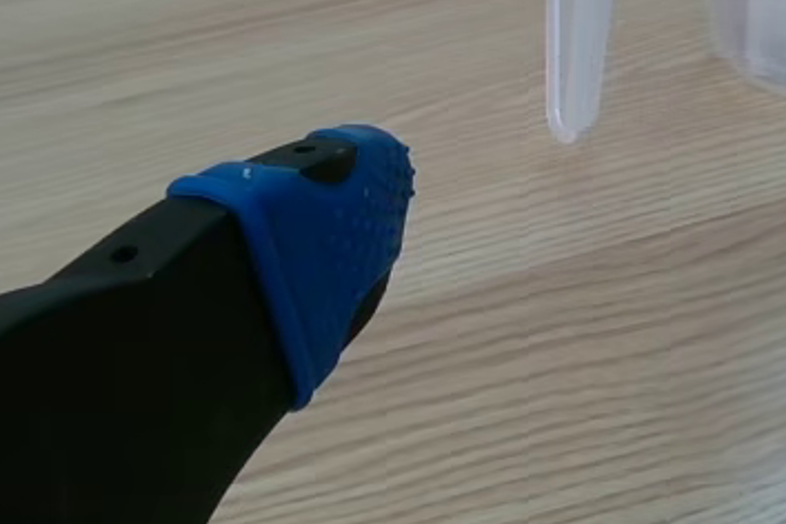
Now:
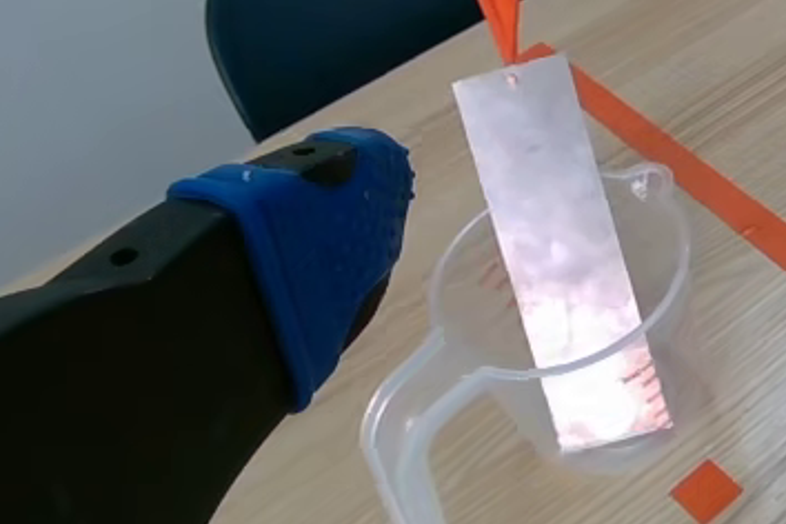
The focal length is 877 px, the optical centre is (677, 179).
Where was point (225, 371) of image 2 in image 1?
on the gripper
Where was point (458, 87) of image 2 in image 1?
out of view
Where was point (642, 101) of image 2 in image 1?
out of view
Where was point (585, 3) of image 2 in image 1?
out of view
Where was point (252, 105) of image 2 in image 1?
out of view
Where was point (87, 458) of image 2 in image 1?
on the gripper
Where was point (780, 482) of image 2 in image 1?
out of view
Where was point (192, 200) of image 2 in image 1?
on the gripper
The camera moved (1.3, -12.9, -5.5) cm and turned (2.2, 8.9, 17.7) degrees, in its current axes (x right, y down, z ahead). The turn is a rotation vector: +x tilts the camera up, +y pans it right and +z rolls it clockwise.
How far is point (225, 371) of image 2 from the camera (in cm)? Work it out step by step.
Match in image 1: it moves with the camera, so can't triangulate
Depth ~ 8.4 cm
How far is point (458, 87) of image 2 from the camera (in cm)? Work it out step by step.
Match in image 1: out of view, so can't triangulate
Depth ~ 32.3 cm
